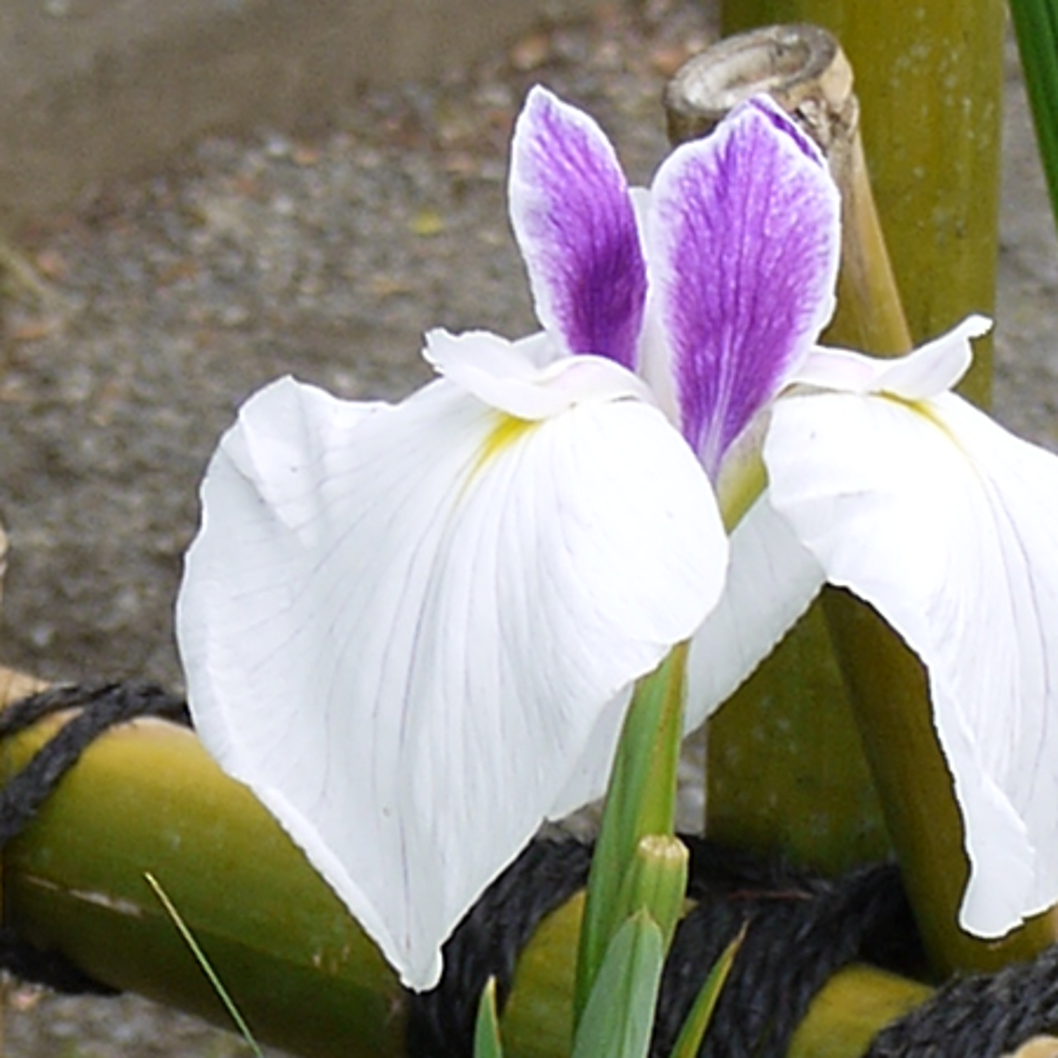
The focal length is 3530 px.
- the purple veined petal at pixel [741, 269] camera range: 499 millimeters
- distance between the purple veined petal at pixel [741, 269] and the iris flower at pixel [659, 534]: 53 millimeters
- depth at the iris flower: 463 millimeters
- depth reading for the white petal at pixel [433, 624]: 472 millimeters
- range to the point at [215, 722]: 476 millimeters
